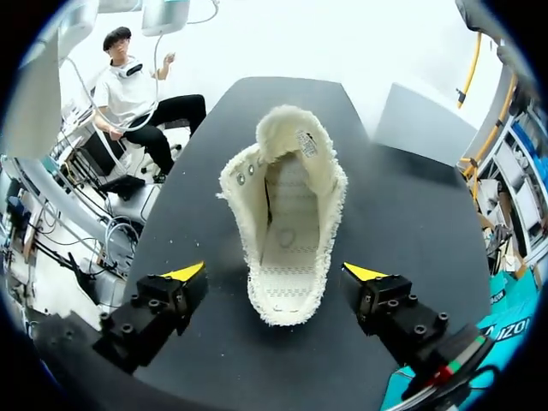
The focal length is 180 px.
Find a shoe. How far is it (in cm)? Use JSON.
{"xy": [288, 214], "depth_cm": 22.1}
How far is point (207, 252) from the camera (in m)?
0.203
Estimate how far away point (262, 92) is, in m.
0.449
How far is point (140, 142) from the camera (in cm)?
88.9
